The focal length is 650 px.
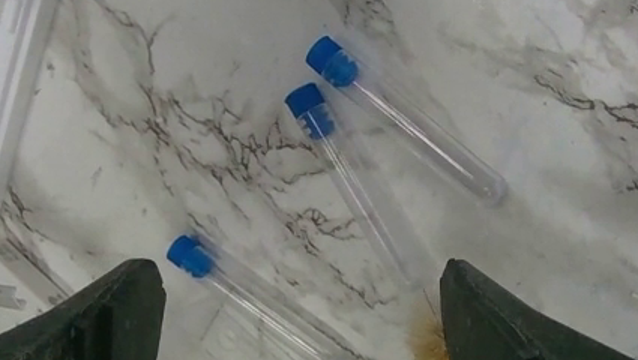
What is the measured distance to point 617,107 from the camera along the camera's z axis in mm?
207

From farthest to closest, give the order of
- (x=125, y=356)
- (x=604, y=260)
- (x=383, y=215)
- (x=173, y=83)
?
(x=173, y=83)
(x=383, y=215)
(x=604, y=260)
(x=125, y=356)

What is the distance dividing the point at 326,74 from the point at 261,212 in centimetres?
6.4

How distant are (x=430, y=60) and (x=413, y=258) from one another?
7.2 centimetres

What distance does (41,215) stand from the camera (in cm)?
31.0

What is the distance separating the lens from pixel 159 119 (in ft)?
0.90

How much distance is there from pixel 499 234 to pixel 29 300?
0.699ft

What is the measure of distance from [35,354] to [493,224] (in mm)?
171

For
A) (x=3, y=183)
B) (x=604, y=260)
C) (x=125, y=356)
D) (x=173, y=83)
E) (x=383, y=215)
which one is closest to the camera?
(x=125, y=356)

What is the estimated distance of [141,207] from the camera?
0.29 metres

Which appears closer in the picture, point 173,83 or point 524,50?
point 524,50

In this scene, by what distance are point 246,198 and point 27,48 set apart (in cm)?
12.1

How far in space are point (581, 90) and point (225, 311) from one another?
0.16 meters

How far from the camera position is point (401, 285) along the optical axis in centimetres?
24.4

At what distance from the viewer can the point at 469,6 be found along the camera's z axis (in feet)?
0.72

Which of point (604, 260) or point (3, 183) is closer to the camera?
point (604, 260)

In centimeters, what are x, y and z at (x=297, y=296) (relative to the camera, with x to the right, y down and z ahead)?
(-0.8, 4.7, 26.2)

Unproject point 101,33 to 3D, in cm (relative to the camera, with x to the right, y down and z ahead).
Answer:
(-9.4, -6.3, 28.1)

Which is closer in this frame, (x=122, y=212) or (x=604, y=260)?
(x=604, y=260)

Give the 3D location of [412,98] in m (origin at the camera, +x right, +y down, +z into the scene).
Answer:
(0.033, -0.029, 0.233)

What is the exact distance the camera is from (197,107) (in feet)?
0.88

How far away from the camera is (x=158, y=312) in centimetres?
14.6

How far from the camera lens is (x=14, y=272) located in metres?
0.30
